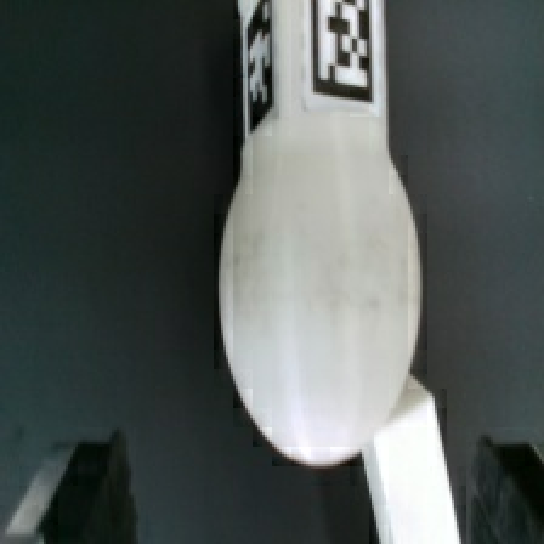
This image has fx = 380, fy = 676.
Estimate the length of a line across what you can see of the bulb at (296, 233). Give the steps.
Actual size ≈ 5.1 cm
Opposite edges: (224, 233), (414, 233)
Size in pixels = 414 - 224 = 190 px
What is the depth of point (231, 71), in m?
0.14
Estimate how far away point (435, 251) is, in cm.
15.1
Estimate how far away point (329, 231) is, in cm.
9.1
